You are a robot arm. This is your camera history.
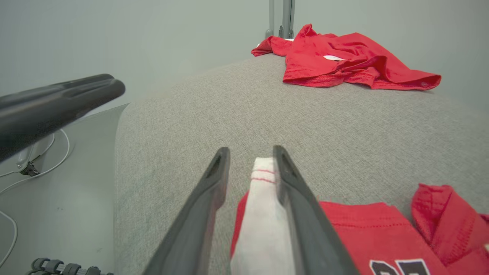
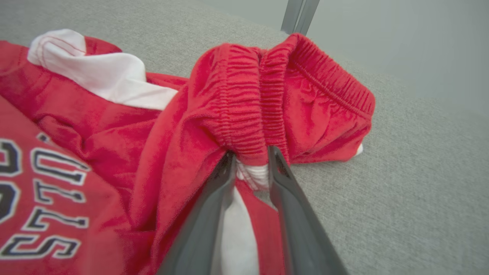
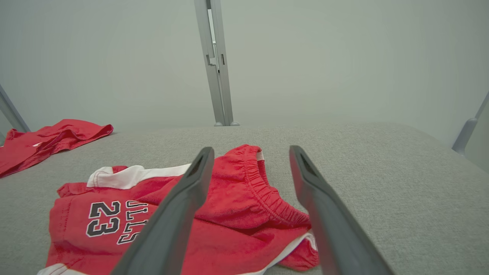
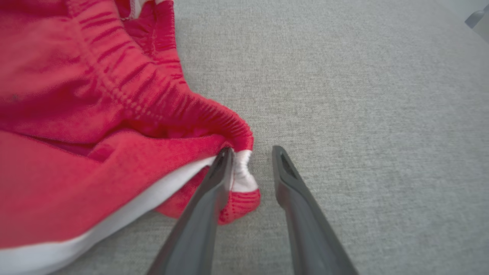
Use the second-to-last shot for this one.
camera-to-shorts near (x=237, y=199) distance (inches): 7
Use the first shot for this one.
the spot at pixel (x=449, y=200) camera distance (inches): 5
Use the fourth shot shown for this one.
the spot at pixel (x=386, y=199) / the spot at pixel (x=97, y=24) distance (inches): 6
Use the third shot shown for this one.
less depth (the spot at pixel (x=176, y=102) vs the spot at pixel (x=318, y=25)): spot at pixel (x=318, y=25)
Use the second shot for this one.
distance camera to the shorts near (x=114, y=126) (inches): 4
